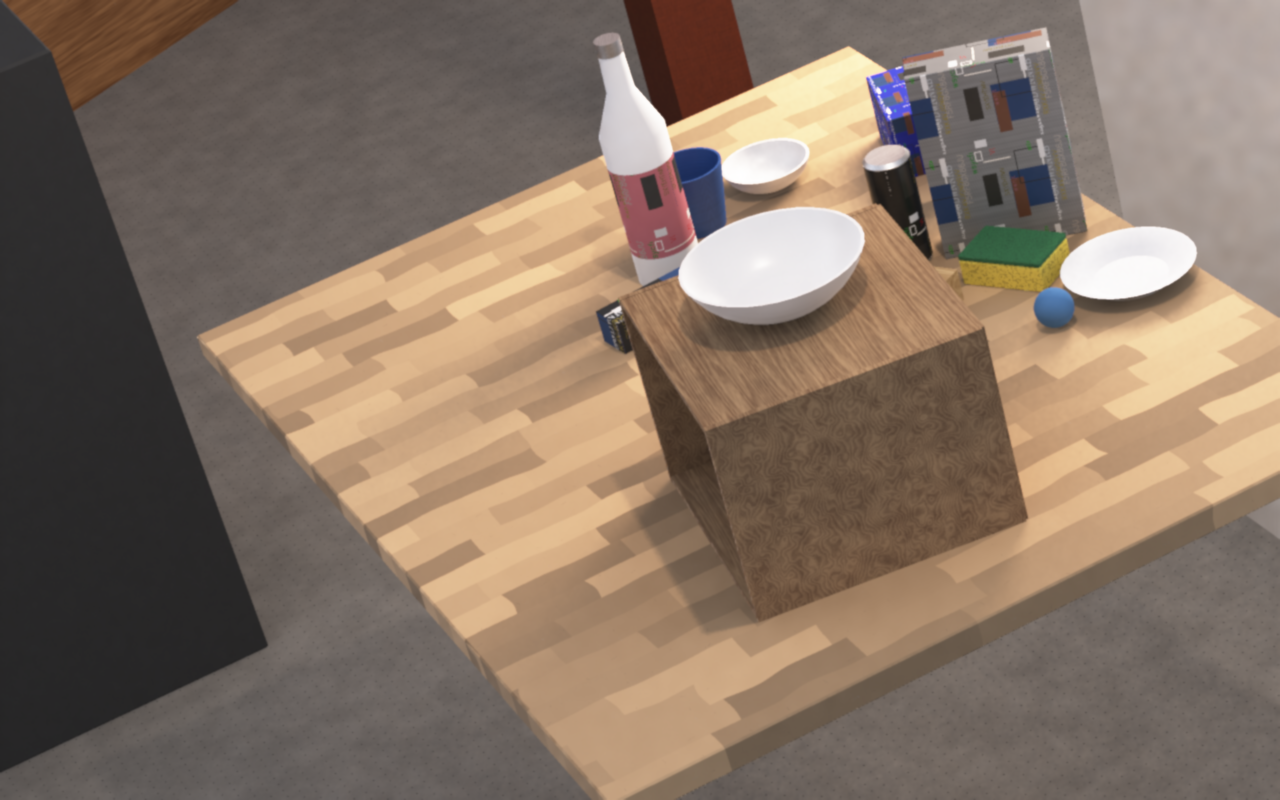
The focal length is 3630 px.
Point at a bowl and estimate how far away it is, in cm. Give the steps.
Position in the image: (766, 165)
Opposite edges: (724, 177), (808, 156)
Apparent size = √((808 − 724)² + (177 − 156)²) = 87 px
True size ≈ 10.1 cm
Distance from the camera = focal length × true size ÷ apparent size = 3630 × 10.1 ÷ 87 = 421.4 cm
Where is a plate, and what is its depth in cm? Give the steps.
Position in the image: (1128, 263)
Opposite edges: (1061, 275), (1195, 253)
Apparent size = √((1195 − 1061)² + (275 − 253)²) = 136 px
True size ≈ 14.4 cm
Distance from the camera = focal length × true size ÷ apparent size = 3630 × 14.4 ÷ 136 = 384.4 cm
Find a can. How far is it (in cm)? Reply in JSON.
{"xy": [898, 192], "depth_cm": 395.6}
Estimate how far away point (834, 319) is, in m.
3.506
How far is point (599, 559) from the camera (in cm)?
366.3
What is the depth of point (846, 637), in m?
3.441
